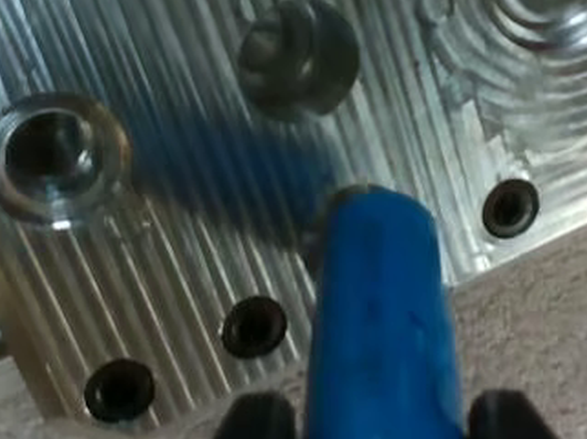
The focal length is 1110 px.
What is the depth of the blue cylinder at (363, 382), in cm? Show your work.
Real span ≈ 1.5 cm
Opposite edges: (308, 382), (458, 382)
Span in the image = 458 - 308 = 150 px
Depth = focal length × real span / span in the image = 1110 × 1.5 / 150 = 11.1 cm
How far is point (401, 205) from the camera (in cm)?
15.0
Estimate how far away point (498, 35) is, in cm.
17.2
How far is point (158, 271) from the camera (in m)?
0.162
